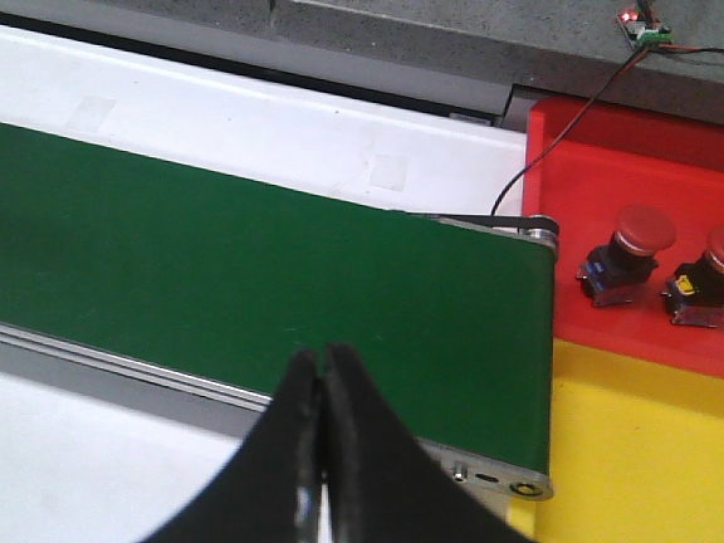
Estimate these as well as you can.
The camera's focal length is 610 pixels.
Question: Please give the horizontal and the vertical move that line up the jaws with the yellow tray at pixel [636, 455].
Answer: Roughly 19.4 centimetres to the right and 19.4 centimetres down.

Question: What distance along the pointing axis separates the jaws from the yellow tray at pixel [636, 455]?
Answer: The yellow tray at pixel [636, 455]: 20.8 centimetres.

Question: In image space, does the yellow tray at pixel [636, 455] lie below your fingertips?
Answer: Yes.

